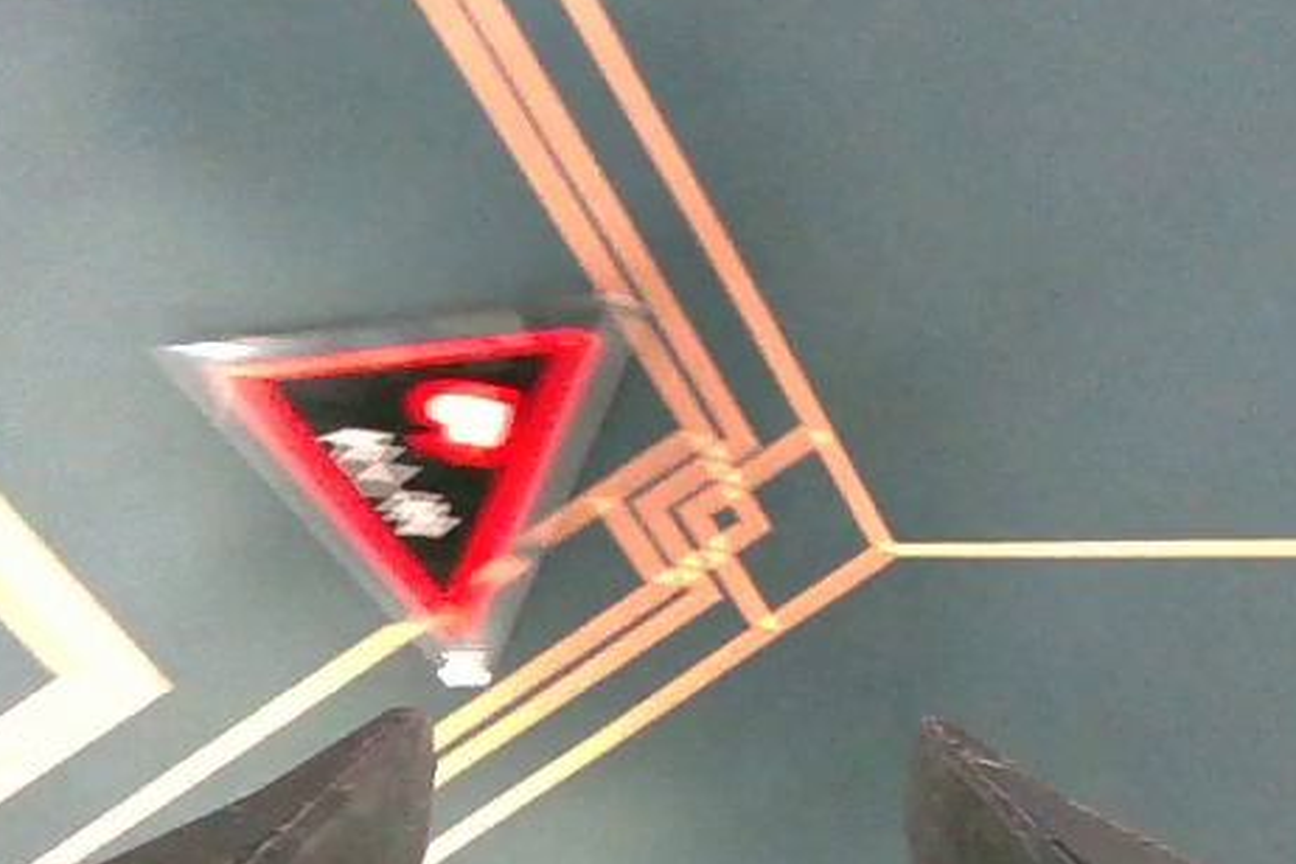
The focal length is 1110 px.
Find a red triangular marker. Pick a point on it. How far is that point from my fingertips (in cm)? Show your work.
Where the fingertips would meet: at (668, 738), depth ≈ 14.9 cm
Red triangular marker: at (422, 458), depth ≈ 17.8 cm
Forward = object depth - fingertip depth = 17.8 - 14.9 = 2.9 cm
Right of the fingertips ≈ -4.0 cm
Down from the fingertips ≈ -4.1 cm
Total distance = sqrt(forward^2 + right^2 + down^2) = sqrt(2.9^2 + (-4.0)^2 + (-4.1)^2) = 6.4 cm
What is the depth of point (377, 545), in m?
0.183
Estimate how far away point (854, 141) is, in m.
0.185
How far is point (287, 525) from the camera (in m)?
0.183
